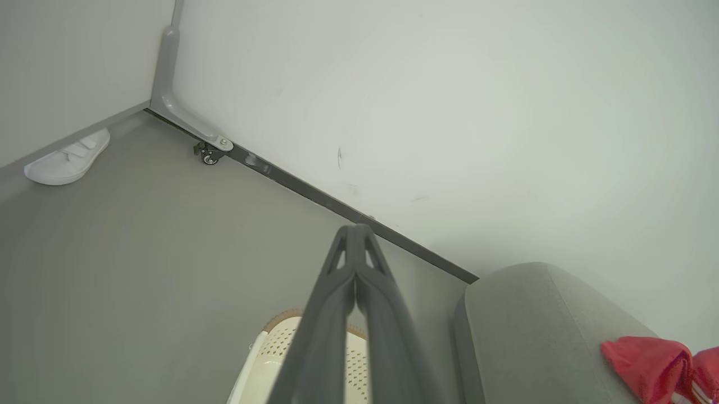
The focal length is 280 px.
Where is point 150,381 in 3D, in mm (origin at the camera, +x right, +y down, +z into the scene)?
(-283, 257, 358)

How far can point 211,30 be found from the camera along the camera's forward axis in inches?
22.11

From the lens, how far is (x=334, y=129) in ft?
2.21

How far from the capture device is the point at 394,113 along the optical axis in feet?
2.08

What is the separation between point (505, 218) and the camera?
78.7 centimetres

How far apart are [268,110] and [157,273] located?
1.351ft

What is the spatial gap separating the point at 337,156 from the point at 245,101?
0.26 meters

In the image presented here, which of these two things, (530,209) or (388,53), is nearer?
(388,53)

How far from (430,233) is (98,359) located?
767 millimetres

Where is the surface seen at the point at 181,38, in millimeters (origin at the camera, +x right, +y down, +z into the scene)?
(-379, -334, 572)

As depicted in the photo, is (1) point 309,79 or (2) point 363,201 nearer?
(1) point 309,79

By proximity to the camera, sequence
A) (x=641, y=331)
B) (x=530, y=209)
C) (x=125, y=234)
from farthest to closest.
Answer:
(x=530, y=209)
(x=641, y=331)
(x=125, y=234)

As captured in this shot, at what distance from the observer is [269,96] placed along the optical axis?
0.64 m

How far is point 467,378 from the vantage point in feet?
2.00

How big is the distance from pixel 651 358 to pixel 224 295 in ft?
2.30

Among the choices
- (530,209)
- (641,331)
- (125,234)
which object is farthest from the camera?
(530,209)

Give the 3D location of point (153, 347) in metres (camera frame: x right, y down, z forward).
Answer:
(-0.298, 0.223, 0.386)

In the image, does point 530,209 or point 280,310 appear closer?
point 280,310

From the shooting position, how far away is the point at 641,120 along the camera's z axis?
1.897 feet

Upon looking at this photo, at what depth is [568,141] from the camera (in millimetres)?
628

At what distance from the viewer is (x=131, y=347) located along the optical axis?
0.37 m

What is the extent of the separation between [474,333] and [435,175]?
393 millimetres

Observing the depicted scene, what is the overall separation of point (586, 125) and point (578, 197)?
8.38 inches
